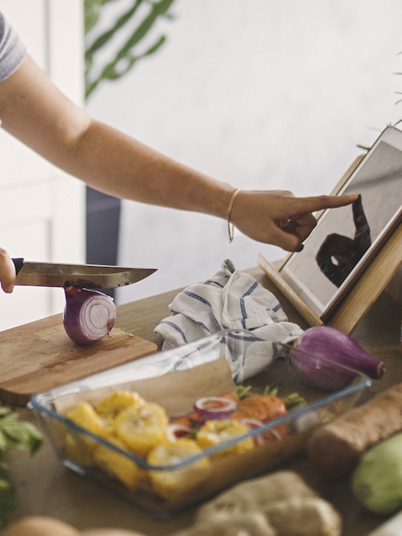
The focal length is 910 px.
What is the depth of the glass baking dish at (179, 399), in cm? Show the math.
Endpoints: (69, 468), (353, 369)
Actual span ≈ 27.7 cm
Span in the image = √((353 − 69)² + (468 − 369)²) = 301 px
Depth = focal length × actual span ÷ span in the image = 910 × 27.7 ÷ 301 = 83.7 cm
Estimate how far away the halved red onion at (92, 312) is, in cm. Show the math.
Endpoints: (88, 289), (88, 345)
Actual span ≈ 6.8 cm
Span in the image = 345 − 289 = 56 px
Depth = focal length × actual span ÷ span in the image = 910 × 6.8 ÷ 56 = 110.5 cm
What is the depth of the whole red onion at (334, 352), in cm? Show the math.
Endpoints: (291, 363), (383, 363)
Actual span ≈ 9.8 cm
Span in the image = 383 − 291 = 92 px
Depth = focal length × actual span ÷ span in the image = 910 × 9.8 ÷ 92 = 96.9 cm
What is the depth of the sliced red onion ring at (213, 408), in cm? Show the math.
Endpoints: (193, 409), (237, 404)
Actual span ≈ 4.2 cm
Span in the image = √((237 − 193)² + (409 − 404)²) = 44 px
Depth = focal length × actual span ÷ span in the image = 910 × 4.2 ÷ 44 = 86.9 cm
